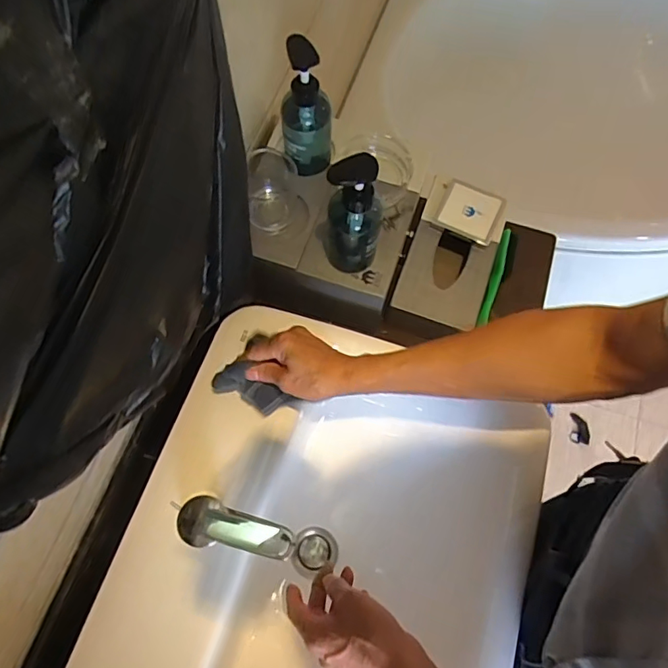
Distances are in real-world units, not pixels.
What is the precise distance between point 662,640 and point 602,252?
92.2 cm

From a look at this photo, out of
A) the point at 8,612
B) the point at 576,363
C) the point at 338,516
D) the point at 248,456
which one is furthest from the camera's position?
the point at 338,516

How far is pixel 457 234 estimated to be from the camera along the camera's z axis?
0.753 meters

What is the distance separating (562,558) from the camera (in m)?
0.462

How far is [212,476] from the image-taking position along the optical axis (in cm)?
60.1

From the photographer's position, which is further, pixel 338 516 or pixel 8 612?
pixel 338 516

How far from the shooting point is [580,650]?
329 millimetres

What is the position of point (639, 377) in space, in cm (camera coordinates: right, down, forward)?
(23.4, 3.3, 38.6)

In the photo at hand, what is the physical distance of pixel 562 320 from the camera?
0.444 m

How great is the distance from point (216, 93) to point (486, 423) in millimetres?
486

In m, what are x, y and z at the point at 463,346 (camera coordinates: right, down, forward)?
(0.123, 0.012, 0.477)

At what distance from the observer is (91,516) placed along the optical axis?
0.572 metres

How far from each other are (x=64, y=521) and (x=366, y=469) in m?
0.367

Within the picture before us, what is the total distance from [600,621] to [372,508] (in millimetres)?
392

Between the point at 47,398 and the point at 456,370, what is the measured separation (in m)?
0.340

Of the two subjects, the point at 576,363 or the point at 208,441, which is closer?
the point at 576,363

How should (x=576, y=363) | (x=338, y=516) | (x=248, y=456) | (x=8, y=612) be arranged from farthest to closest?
1. (x=338, y=516)
2. (x=248, y=456)
3. (x=8, y=612)
4. (x=576, y=363)

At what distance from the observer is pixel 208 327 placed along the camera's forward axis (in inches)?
24.35

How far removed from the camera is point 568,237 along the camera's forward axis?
1.029m

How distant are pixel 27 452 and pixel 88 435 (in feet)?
0.180

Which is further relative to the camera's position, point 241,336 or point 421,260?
point 421,260

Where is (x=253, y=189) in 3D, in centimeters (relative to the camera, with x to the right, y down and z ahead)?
(-10.7, -19.2, 66.8)

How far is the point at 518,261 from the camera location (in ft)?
2.607
